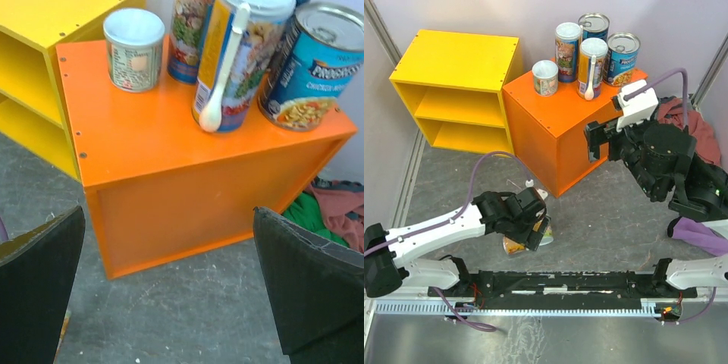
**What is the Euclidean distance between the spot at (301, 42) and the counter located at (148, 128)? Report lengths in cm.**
17.7

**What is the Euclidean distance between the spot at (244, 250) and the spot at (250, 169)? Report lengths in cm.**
31.4

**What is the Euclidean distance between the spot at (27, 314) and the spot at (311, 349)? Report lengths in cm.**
8.8

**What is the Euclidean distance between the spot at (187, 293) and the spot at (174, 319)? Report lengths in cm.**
5.2

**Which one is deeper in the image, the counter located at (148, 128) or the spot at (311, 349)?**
counter located at (148, 128)

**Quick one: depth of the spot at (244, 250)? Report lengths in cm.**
64.3

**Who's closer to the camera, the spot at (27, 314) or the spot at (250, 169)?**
spot at (27, 314)

